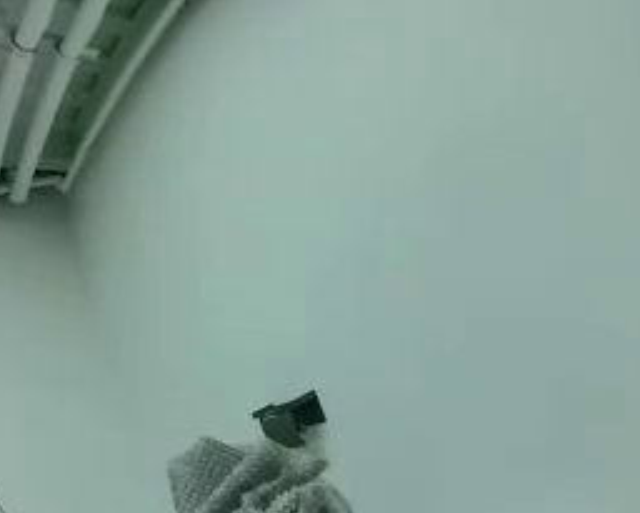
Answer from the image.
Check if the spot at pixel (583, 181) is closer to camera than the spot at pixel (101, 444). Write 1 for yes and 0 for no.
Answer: 1
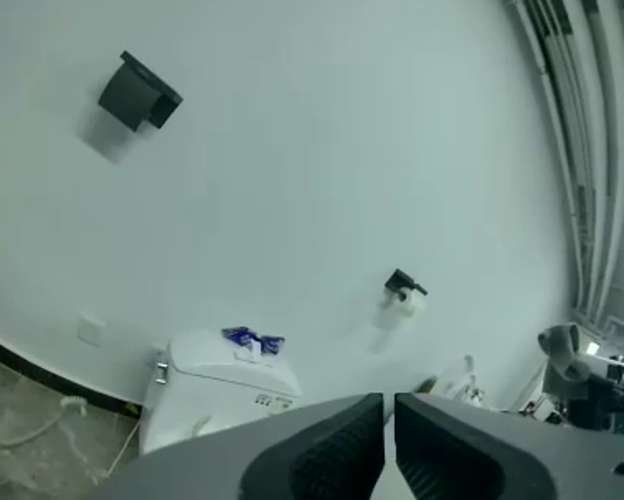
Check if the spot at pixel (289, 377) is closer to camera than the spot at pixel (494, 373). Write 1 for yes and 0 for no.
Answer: 1
